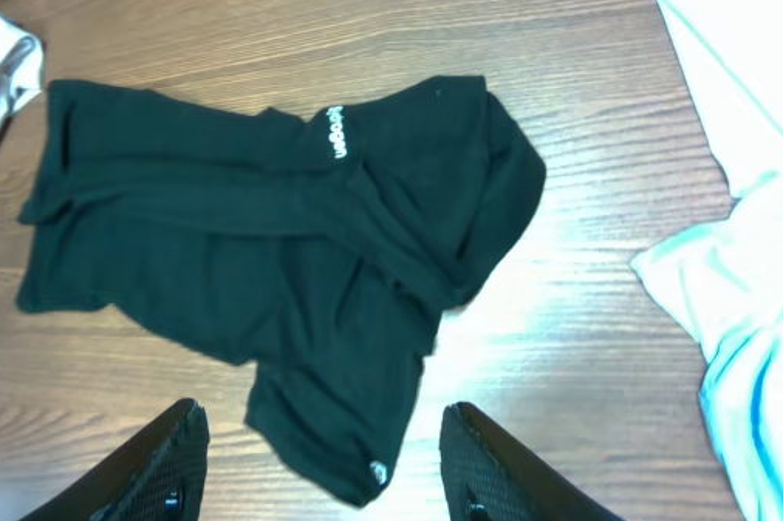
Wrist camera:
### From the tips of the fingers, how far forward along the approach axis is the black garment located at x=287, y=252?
0.368 m

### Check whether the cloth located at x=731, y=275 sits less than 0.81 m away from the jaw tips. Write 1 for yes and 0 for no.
1

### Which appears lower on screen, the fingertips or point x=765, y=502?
point x=765, y=502

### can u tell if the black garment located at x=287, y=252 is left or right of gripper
left

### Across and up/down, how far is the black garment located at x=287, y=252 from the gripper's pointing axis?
left 0.036 m, down 0.139 m

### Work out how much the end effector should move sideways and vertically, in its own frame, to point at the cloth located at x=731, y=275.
right 0.306 m, down 0.106 m

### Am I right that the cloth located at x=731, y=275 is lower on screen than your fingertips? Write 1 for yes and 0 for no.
0

